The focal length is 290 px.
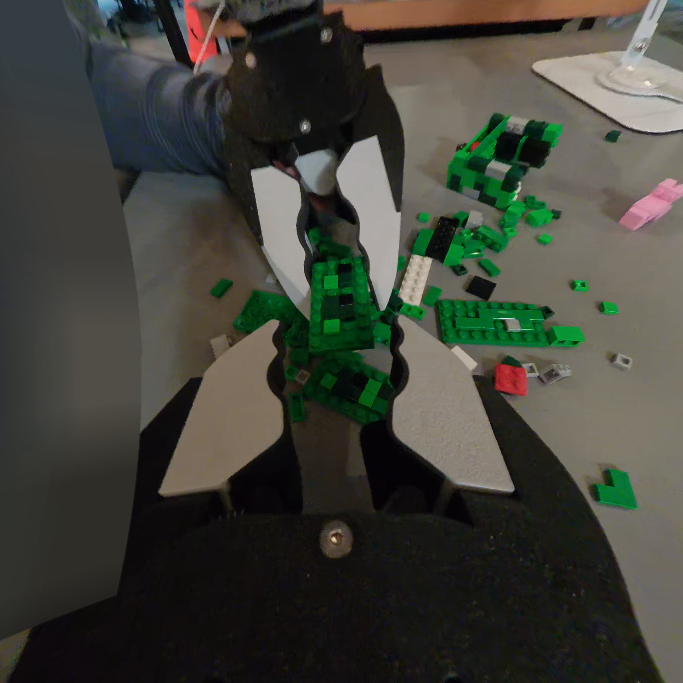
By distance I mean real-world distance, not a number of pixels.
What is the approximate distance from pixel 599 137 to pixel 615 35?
37.8cm

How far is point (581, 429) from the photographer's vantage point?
0.15m

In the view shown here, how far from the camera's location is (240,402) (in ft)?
0.27

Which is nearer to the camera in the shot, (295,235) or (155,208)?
(295,235)

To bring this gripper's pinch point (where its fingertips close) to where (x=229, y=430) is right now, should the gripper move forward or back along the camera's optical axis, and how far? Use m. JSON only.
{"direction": "back", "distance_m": 0.070}

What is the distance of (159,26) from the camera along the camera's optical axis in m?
3.07

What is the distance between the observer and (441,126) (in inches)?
13.19

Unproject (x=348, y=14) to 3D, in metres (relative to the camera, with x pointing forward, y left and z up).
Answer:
(0.466, -0.011, 0.532)

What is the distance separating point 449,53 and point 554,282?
49.3 centimetres

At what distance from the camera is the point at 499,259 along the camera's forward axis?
0.725 feet

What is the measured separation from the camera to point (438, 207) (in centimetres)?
25.6

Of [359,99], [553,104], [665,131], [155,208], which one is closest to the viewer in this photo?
[359,99]

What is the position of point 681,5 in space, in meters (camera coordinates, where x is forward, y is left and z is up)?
(2.514, -2.979, 2.951)

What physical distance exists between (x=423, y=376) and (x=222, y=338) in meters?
0.14

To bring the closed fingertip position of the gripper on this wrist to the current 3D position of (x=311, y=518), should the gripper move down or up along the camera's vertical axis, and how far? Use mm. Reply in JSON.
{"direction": "down", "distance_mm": 42}

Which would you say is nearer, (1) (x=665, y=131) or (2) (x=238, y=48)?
(2) (x=238, y=48)

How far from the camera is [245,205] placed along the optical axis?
0.16m

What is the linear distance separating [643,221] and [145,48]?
4099 millimetres

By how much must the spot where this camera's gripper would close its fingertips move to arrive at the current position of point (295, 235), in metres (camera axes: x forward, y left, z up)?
(0.019, 0.025, 0.051)

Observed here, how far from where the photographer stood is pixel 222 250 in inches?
9.26

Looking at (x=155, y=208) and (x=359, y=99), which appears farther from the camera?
(x=155, y=208)

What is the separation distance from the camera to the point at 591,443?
150 mm

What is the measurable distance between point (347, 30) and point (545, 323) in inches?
7.86

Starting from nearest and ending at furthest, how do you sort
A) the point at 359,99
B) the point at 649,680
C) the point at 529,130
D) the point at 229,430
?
the point at 649,680 → the point at 229,430 → the point at 359,99 → the point at 529,130

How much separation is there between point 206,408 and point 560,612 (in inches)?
3.23

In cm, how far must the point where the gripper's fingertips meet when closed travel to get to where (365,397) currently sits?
4.6

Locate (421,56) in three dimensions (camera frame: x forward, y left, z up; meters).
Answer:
(0.457, -0.127, 0.455)
